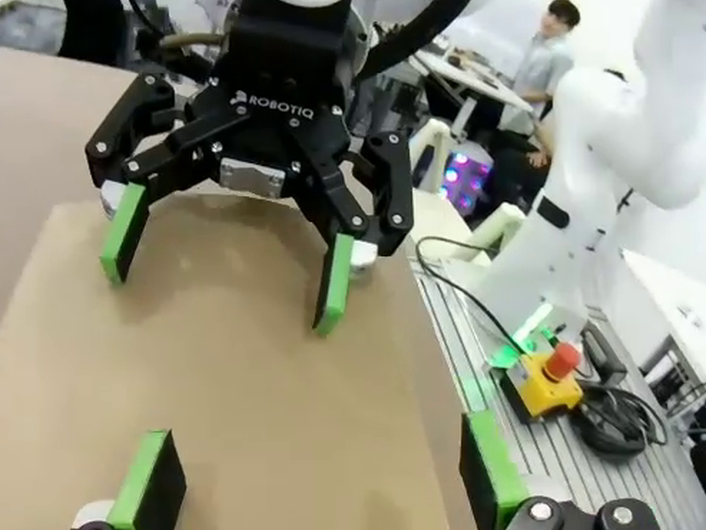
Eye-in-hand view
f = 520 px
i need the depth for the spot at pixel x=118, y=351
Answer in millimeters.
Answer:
Its depth is about 190 mm.
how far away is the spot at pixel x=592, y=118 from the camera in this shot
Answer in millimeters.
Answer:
About 598 mm.
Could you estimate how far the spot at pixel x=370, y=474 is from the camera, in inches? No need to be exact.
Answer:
The camera is 7 in from the spot at pixel x=370, y=474.
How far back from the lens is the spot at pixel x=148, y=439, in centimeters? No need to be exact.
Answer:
It's 14 cm away.
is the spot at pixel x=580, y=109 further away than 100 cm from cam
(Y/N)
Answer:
N
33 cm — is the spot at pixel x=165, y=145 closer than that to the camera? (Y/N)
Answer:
Y
